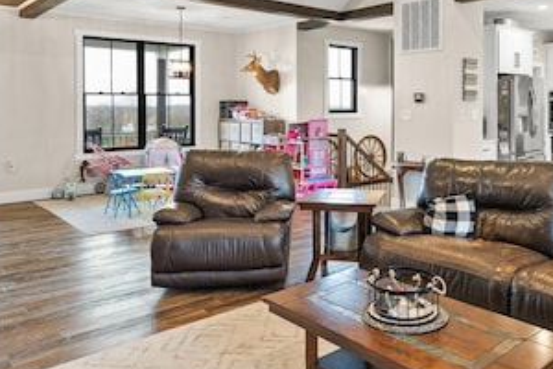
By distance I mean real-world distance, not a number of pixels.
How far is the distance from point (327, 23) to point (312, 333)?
5.66m

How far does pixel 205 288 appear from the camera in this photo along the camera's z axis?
4.08 meters

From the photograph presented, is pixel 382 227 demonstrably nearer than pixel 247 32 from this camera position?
Yes

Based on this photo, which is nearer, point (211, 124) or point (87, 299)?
point (87, 299)

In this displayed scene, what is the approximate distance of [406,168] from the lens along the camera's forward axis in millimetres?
5841

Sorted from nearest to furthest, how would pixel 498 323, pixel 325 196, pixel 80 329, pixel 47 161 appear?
pixel 498 323
pixel 80 329
pixel 325 196
pixel 47 161

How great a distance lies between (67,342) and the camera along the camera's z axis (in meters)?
3.41

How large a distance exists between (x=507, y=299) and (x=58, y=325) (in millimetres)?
2678

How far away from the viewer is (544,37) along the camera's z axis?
27.4 feet

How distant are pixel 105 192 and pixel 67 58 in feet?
6.70

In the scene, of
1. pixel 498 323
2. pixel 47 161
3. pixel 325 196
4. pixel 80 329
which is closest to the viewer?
pixel 498 323

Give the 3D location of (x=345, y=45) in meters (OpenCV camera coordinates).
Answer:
(1.18, -2.35, 8.57)

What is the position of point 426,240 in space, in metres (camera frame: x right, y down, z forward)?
(0.99, 0.36, 3.40)

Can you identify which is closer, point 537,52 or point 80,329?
point 80,329

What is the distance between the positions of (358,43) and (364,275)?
6.53 metres

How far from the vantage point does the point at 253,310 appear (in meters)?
3.66

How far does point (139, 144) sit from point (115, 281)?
15.5 feet

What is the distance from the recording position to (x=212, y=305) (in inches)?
150

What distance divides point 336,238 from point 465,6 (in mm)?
2930

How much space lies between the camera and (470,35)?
17.4 ft

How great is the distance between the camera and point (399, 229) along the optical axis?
3.55 metres

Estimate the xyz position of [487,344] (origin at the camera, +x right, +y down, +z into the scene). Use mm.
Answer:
(800, 591, 1976)

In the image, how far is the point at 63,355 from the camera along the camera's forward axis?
3250mm
